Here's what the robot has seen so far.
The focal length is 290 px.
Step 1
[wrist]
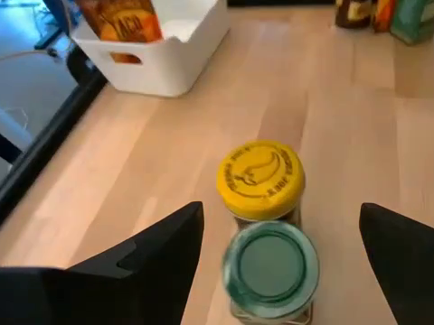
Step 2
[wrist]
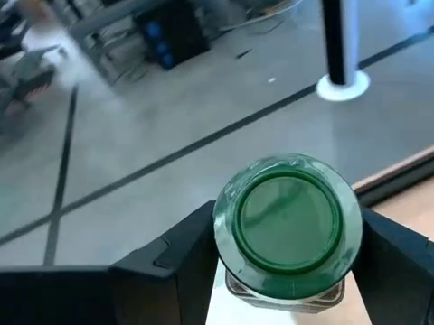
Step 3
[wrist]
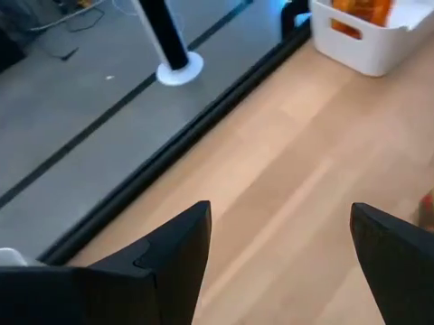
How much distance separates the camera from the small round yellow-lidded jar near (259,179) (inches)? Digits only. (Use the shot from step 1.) 6
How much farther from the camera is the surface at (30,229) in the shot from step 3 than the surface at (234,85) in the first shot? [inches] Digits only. 44
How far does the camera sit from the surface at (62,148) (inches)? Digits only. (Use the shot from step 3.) 69
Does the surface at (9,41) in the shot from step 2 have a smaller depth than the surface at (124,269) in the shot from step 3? nope
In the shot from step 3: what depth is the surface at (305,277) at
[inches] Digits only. 11
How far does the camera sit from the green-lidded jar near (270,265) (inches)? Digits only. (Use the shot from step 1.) 5
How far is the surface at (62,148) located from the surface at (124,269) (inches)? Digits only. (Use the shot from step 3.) 74
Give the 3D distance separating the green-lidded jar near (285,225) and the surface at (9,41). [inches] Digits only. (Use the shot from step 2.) 173
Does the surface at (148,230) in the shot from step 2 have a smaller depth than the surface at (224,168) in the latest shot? nope
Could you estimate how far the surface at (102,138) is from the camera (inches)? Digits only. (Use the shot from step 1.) 15
